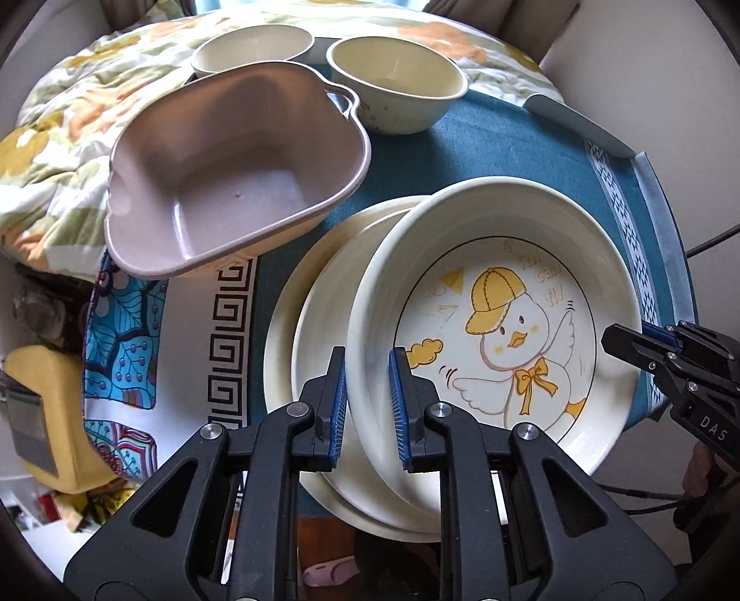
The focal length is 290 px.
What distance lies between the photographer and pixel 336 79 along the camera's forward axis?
0.525ft

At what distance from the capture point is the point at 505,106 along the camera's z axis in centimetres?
25.9

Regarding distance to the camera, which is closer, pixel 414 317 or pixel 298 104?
pixel 414 317

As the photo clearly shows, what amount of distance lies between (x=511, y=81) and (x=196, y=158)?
92.7cm

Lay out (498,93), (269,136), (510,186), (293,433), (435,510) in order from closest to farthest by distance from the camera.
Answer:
(293,433), (435,510), (510,186), (269,136), (498,93)

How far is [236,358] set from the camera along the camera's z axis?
0.502 feet

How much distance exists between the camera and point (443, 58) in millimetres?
184

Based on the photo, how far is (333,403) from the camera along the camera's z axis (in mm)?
85

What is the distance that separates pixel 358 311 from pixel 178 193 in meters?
0.171

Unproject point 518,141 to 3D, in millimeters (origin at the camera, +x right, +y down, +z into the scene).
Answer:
(167, -174, 250)

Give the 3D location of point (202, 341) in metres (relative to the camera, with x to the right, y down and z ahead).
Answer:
(-0.101, 0.026, 0.151)

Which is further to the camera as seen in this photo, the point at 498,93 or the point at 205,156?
the point at 498,93

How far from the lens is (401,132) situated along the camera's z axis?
202 mm

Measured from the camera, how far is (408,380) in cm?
9.6

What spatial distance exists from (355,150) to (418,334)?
10.1 cm

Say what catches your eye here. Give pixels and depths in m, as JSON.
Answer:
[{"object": "yellow-capped duck drawing", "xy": [500, 324], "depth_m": 0.142}, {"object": "pink heart-shaped bowl", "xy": [230, 171], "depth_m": 0.180}]

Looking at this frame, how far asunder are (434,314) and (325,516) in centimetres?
13.8

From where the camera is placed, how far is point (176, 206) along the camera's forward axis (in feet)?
0.536
